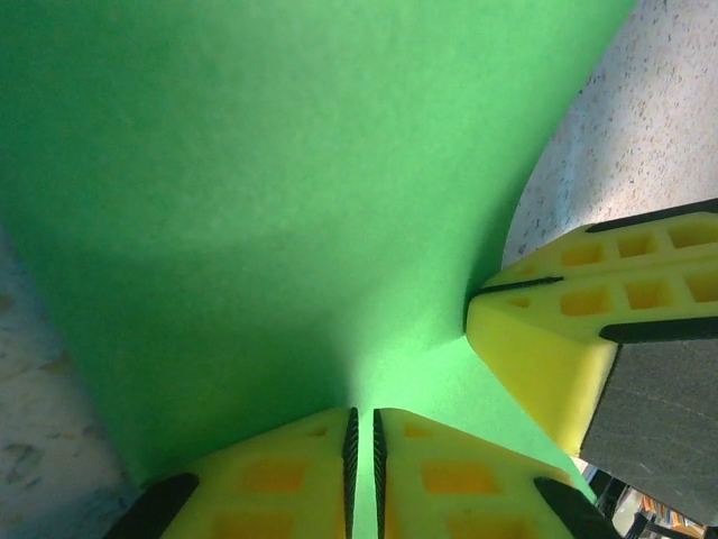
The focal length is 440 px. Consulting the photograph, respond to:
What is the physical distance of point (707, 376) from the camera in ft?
0.25

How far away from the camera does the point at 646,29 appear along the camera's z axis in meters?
0.15

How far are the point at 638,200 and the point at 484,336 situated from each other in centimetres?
14.8

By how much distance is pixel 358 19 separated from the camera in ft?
0.20

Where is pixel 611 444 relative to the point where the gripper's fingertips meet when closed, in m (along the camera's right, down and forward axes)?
(0.053, 0.004, 0.000)

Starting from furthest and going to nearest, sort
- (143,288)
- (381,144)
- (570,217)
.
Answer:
1. (570,217)
2. (381,144)
3. (143,288)

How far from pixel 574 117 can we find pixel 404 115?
83 millimetres

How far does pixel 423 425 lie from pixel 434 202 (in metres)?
0.04

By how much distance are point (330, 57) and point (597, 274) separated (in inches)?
3.07

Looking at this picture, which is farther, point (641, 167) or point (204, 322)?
point (641, 167)

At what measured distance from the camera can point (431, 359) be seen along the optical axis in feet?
0.36

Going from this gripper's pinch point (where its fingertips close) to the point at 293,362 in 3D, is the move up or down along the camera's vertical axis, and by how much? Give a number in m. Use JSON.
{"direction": "up", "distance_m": 0.018}

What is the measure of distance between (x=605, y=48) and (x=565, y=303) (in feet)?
0.28

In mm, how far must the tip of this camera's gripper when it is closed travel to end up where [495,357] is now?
39

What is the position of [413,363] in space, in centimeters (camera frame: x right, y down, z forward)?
(1.3, 2.2, 10.4)

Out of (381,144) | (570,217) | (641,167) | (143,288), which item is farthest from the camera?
(641,167)

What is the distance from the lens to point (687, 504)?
0.09m

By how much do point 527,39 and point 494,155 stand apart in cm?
2.5

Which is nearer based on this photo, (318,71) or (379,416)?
(318,71)

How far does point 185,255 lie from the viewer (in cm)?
5.5

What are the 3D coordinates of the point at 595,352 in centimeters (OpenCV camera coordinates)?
(4.5, 1.6, 8.3)

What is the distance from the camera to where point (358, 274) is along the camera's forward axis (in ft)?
0.26

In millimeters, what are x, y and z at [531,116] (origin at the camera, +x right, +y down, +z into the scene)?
(42, -38, 107)

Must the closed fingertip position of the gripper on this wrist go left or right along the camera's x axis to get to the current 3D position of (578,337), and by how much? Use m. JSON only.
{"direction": "right", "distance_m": 0.042}

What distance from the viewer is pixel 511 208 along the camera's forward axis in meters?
0.12

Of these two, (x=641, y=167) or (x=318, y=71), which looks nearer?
(x=318, y=71)

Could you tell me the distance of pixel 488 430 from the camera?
149 millimetres
